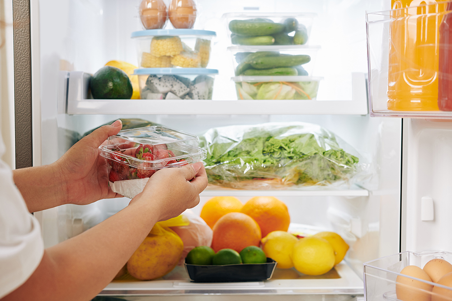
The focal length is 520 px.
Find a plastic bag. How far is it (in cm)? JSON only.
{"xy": [280, 157], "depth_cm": 100.0}
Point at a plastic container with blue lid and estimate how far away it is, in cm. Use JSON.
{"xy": [173, 48], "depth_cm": 97.1}
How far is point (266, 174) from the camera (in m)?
1.001
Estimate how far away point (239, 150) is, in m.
1.013
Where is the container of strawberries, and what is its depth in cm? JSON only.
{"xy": [147, 156], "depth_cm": 75.9}
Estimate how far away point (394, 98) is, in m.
0.717
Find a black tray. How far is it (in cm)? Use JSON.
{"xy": [232, 272], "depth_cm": 96.1}
